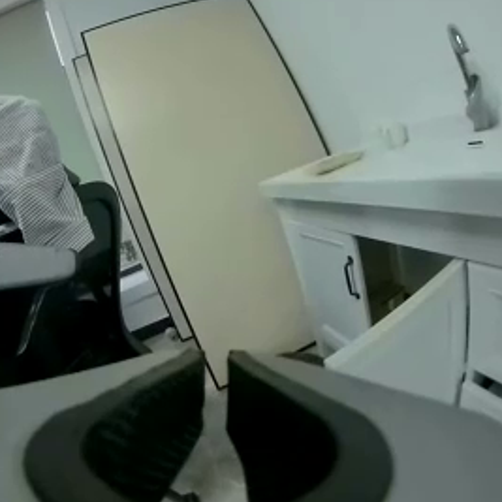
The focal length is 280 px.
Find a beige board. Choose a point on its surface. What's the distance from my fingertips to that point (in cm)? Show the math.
Where the fingertips would meet: at (198, 344), depth ≈ 10.7 cm
Beige board: at (203, 104), depth ≈ 123.0 cm
Forward = object depth - fingertip depth = 123.0 - 10.7 = 112.3 cm
Right of the fingertips ≈ -4.8 cm
Down from the fingertips ≈ -53.0 cm
Total distance = √(forward² + right² + down²) = √(112.3² + (-4.8)² + (-53.0)²) = 124.3 cm
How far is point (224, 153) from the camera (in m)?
1.216
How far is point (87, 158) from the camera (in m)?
1.651
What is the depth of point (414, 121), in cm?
78.4
